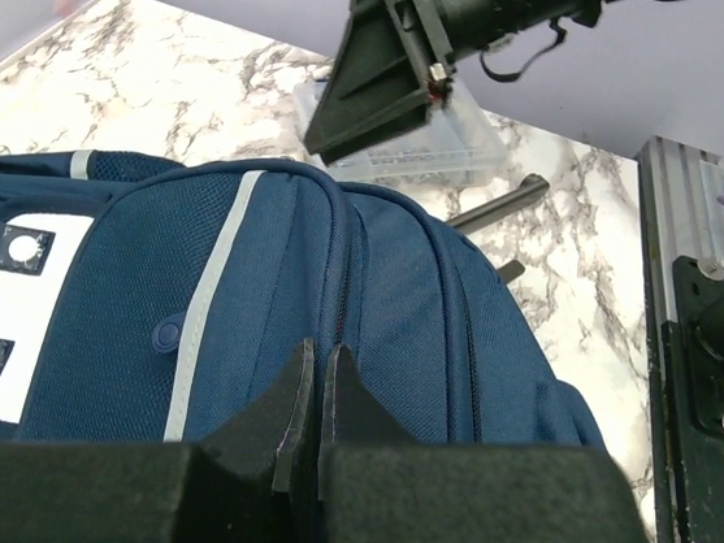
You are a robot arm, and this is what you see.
Is pixel (316, 260) less than 78 mm from the camera?
[1] No
[2] Yes
[1] No
Give the depth of pixel (273, 299) relative to the camera.
[1] 172 mm
[2] 251 mm
[1] 172 mm
Given pixel (64, 407) and pixel (250, 9), return the one closer to the camera.
[1] pixel (64, 407)
[2] pixel (250, 9)
[1] pixel (64, 407)
